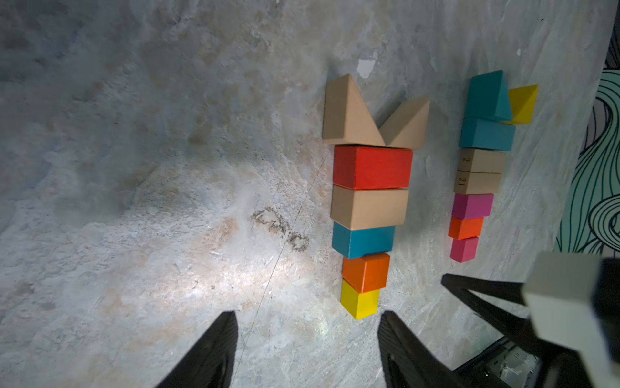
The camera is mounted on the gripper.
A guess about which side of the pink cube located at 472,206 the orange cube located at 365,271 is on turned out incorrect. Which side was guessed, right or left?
Right
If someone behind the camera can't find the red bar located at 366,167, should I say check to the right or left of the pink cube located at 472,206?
Left
